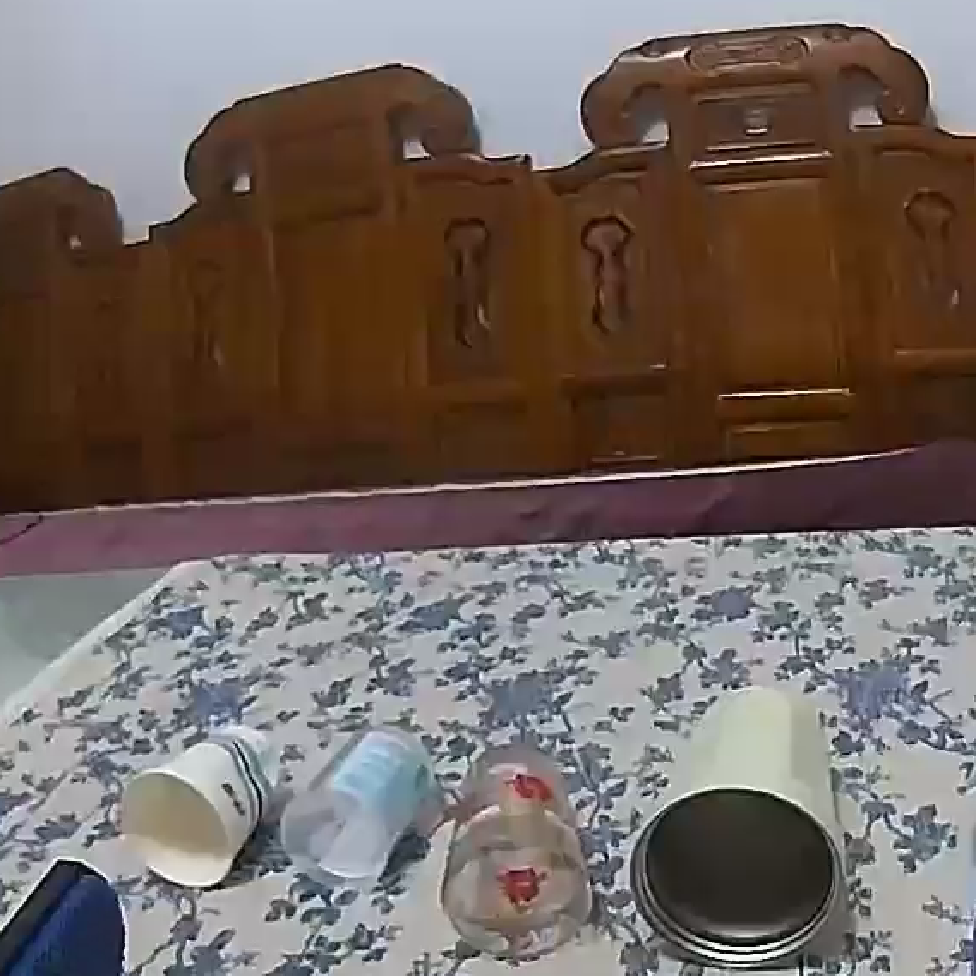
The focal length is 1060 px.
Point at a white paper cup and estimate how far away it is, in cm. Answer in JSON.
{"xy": [187, 815], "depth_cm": 52.6}
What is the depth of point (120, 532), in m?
1.612
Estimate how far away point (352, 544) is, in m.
1.406
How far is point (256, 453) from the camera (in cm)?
173.8
